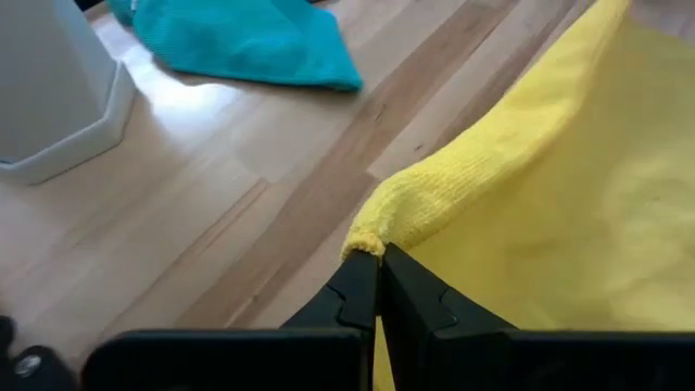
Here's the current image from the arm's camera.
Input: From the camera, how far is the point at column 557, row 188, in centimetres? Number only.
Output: 22.9
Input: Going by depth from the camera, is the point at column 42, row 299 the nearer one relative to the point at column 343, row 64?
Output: Yes.
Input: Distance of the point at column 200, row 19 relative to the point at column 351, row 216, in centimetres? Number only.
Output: 22.7
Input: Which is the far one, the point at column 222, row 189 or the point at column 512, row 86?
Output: point at column 512, row 86
